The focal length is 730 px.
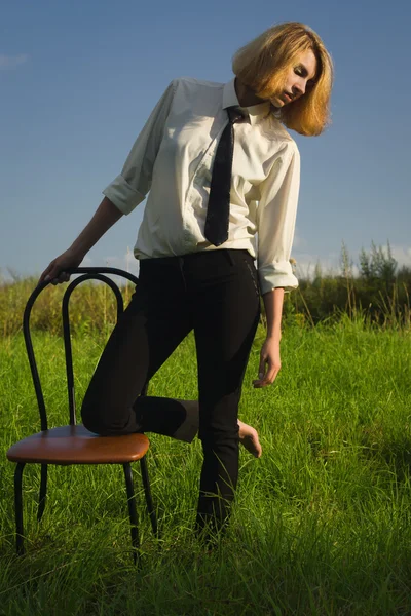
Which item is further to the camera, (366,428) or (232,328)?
(366,428)

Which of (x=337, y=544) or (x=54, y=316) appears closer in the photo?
(x=337, y=544)

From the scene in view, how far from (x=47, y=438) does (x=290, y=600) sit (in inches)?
38.0

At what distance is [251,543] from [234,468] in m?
0.27

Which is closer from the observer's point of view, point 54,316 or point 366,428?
point 366,428

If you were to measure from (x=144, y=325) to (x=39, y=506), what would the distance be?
3.13ft

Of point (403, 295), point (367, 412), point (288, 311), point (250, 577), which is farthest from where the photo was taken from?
point (403, 295)

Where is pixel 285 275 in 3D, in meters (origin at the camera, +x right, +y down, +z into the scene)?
(0.28, -0.11, 2.54)

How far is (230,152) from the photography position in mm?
2490

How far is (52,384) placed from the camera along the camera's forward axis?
523cm

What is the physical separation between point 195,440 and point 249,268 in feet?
5.39

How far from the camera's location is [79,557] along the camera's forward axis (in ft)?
8.30

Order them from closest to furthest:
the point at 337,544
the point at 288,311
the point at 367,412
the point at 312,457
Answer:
the point at 337,544 < the point at 312,457 < the point at 367,412 < the point at 288,311

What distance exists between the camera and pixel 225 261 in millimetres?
2465

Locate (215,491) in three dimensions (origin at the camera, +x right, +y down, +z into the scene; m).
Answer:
(0.03, 0.66, 2.60)

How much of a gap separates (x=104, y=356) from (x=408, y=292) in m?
7.16

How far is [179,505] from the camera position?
320 cm

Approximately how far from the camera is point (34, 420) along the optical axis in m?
4.52

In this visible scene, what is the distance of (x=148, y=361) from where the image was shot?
250 centimetres

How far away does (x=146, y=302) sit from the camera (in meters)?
2.51

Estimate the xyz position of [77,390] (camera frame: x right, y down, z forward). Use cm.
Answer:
(-89, 58, 507)

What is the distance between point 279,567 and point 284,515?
67 centimetres

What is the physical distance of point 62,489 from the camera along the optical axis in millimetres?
3201
